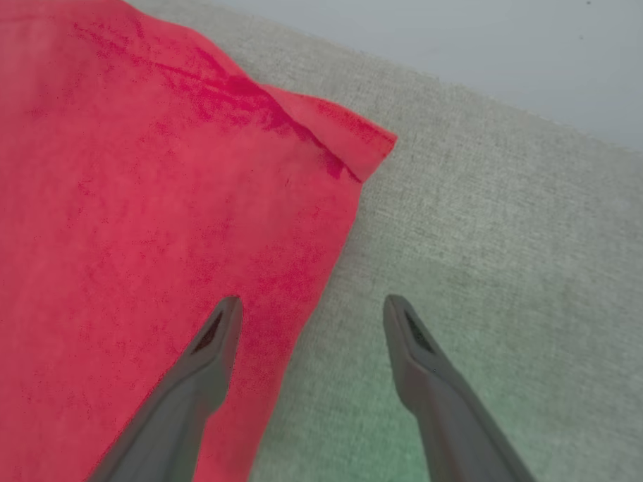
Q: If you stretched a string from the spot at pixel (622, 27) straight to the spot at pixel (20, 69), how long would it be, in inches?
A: 13.3 inches
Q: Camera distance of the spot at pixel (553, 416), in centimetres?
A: 12.8 centimetres
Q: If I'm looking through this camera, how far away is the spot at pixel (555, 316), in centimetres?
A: 13.7 centimetres
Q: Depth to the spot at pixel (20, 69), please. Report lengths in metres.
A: 0.149 metres
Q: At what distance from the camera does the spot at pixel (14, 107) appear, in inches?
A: 5.7 inches
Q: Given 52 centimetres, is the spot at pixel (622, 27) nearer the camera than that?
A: yes
